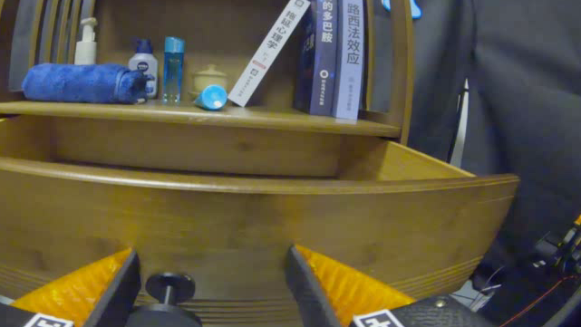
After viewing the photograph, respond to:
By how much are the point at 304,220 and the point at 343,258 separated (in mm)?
46

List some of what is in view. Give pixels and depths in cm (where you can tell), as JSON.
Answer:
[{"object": "counter", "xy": [264, 118], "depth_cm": 32.9}, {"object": "dark round knob", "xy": [166, 312], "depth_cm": 10.5}, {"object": "drawer", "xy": [191, 216], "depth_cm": 13.9}, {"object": "small lidded jar", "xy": [209, 76], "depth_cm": 51.1}, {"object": "rolled blue towel", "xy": [81, 82], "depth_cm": 29.5}, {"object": "small dark-capped bottle", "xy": [143, 66]}]

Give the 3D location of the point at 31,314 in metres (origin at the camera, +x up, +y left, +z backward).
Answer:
(-0.060, 0.076, -0.055)

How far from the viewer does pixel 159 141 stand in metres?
0.421

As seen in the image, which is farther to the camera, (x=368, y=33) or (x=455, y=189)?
(x=368, y=33)

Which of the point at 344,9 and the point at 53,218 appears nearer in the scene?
the point at 53,218

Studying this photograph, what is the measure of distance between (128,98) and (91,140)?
0.131 meters

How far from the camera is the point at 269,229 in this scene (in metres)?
0.153

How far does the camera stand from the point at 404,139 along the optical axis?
369 millimetres

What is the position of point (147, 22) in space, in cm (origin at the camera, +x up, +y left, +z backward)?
(36.4, 30.3, -53.4)

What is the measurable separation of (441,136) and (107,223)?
1.009 metres

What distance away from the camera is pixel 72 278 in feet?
0.303

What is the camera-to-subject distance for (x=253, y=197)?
0.475 ft

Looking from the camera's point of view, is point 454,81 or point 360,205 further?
point 454,81

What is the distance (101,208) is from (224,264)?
74 mm

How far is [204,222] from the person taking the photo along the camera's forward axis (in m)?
0.142

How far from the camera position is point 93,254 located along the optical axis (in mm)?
131

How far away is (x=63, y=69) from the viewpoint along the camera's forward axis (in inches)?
11.44
